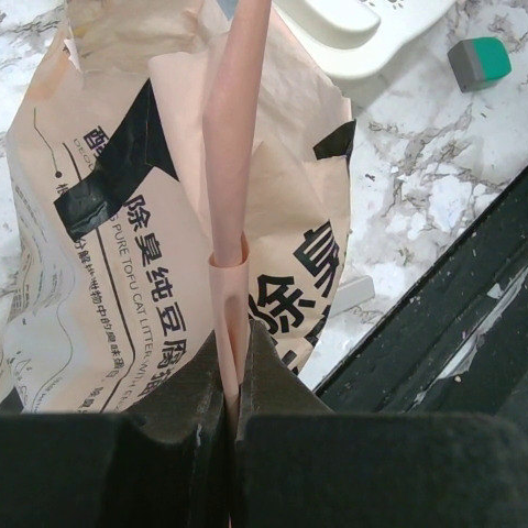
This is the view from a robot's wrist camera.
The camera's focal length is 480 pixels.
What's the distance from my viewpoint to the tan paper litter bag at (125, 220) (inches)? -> 6.0 in.
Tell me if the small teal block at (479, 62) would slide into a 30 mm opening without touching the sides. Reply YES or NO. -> NO.
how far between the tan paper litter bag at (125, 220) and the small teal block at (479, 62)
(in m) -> 0.414 m.
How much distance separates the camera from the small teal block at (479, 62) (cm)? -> 43.7 cm.
